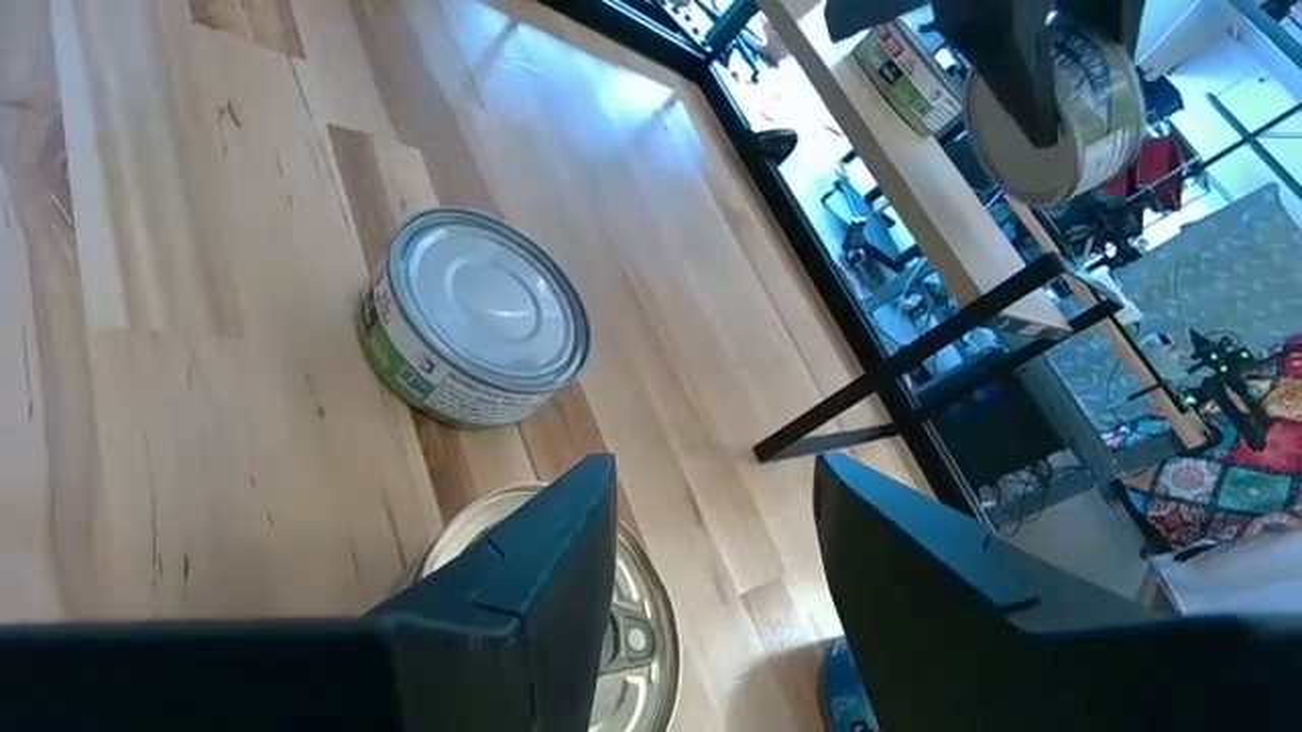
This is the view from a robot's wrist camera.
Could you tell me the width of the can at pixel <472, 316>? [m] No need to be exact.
The span of the can at pixel <472, 316> from edge to edge is 0.08 m.
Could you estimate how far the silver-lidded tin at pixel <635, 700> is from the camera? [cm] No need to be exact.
The silver-lidded tin at pixel <635, 700> has a depth from the camera of 19 cm.
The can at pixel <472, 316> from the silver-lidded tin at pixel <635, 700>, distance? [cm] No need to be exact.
From the can at pixel <472, 316> to the silver-lidded tin at pixel <635, 700> it is 14 cm.
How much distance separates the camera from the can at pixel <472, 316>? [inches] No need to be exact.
In camera coordinates, the can at pixel <472, 316> has a depth of 9 in.
